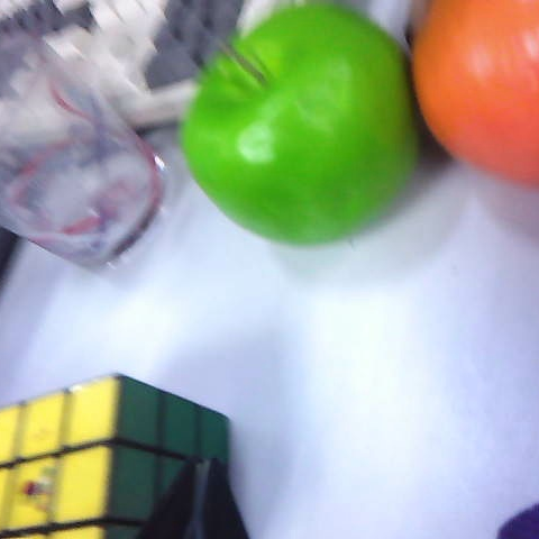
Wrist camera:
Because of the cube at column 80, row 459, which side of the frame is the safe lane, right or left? Right.
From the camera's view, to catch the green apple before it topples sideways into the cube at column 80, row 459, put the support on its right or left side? Left.
